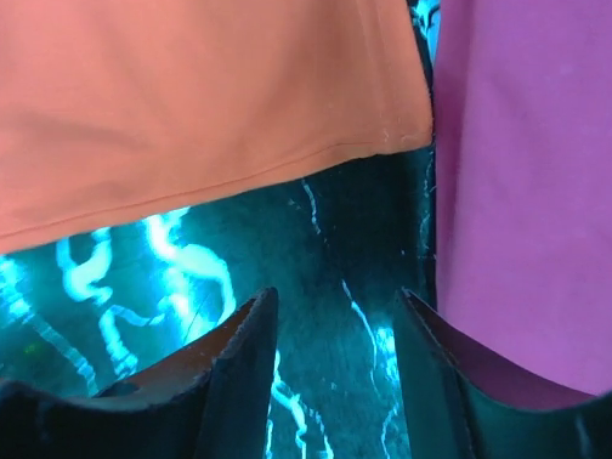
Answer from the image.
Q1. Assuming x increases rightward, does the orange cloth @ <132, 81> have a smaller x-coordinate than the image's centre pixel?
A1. yes

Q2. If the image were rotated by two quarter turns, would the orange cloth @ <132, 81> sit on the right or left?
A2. right

